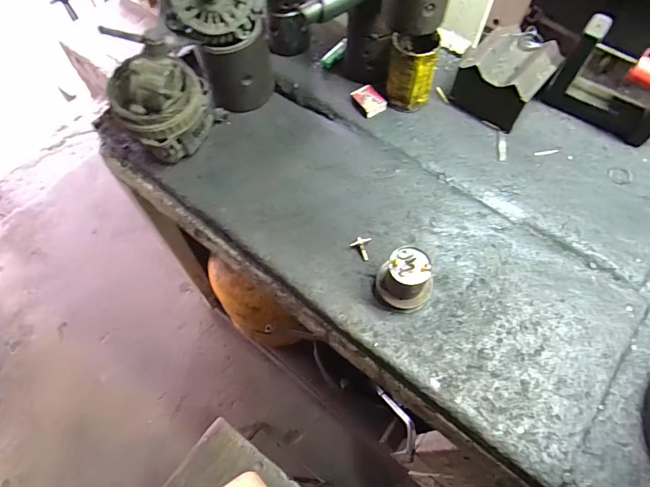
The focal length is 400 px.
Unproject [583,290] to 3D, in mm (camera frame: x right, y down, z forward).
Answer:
(351, 64, 545)

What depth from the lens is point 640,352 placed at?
0.504 metres

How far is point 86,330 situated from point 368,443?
103.3 cm

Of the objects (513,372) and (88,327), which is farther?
(88,327)

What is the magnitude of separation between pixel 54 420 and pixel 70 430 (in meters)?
0.063

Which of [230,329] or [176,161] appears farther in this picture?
[230,329]

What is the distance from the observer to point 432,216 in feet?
1.979

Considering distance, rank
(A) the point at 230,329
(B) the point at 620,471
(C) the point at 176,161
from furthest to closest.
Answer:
(A) the point at 230,329 → (C) the point at 176,161 → (B) the point at 620,471

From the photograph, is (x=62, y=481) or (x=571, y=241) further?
(x=62, y=481)

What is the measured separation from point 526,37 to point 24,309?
5.716 feet

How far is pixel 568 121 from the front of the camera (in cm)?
67.2

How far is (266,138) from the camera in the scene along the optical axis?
0.692 metres

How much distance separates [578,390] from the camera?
0.480 meters

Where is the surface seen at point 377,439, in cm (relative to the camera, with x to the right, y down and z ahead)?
(15.8, 58.7, 119.9)

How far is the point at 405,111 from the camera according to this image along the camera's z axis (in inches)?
27.12

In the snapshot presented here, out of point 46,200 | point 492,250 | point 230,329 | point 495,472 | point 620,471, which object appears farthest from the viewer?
point 46,200

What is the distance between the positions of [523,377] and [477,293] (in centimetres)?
11.6

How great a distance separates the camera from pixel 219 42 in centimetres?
58.8

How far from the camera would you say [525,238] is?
58.4cm

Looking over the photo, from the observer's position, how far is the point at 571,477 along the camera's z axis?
44.0cm

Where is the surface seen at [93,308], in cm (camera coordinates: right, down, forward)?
(-83.3, 23.3, 143.7)

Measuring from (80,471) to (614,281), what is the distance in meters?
1.474

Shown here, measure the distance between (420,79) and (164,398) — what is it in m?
1.223
